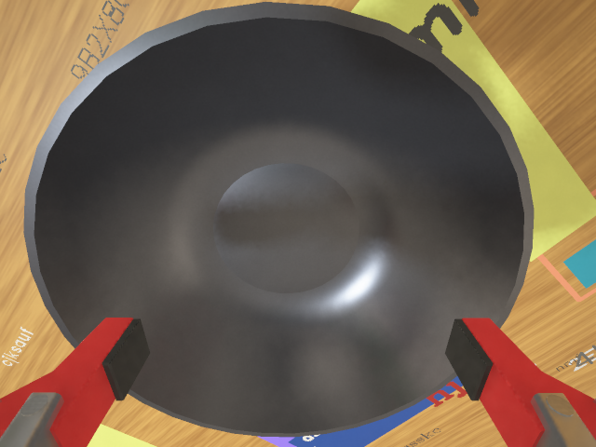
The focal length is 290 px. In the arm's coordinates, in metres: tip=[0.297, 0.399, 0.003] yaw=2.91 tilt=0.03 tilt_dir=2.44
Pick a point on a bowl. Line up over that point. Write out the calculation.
Bowl: at (279, 215)
Spot straight below the gripper: (294, 242)
Offset right in the picture ≈ -0.008 m
Offset up in the picture ≈ 0.015 m
Picture right, in the arm's axes = (cos(yaw), sin(yaw)) = (cos(2.91), sin(2.91)) = (-0.973, 0.230)
Picture up, in the arm's axes = (-sin(yaw), cos(yaw)) = (-0.230, -0.973)
Move = offset right × picture right + offset up × picture up = -0.008 × (-0.973, 0.230) + 0.015 × (-0.230, -0.973) = (0.004, -0.016) m
Goal = tip + move = (0.297, 0.399) + (0.004, -0.016) = (0.301, 0.383) m
Length of the move = √(0.004² + (-0.016)²) = 0.016 m
Already lined up (within 0.02 m)? 0.016 < 0.02, so yes
